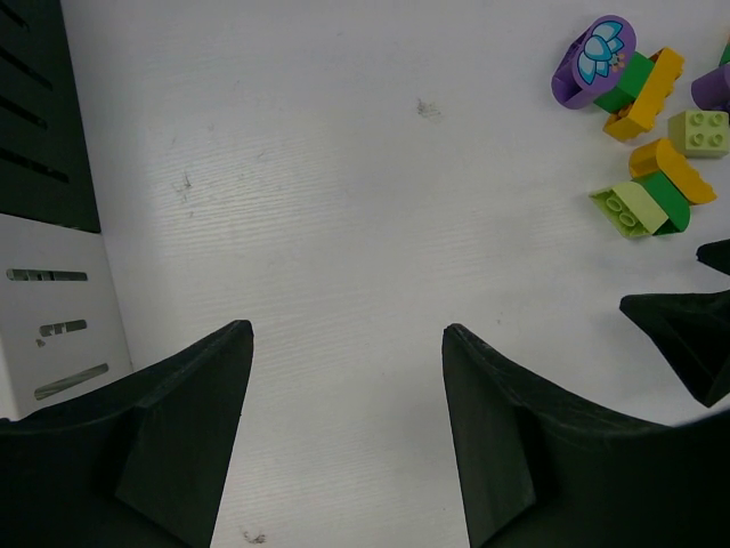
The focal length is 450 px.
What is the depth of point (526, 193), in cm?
35.5
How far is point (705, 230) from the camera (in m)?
0.37
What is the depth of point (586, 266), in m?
0.36
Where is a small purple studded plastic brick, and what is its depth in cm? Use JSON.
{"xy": [589, 71], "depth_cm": 32.7}
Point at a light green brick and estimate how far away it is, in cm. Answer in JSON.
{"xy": [698, 131], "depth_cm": 34.7}
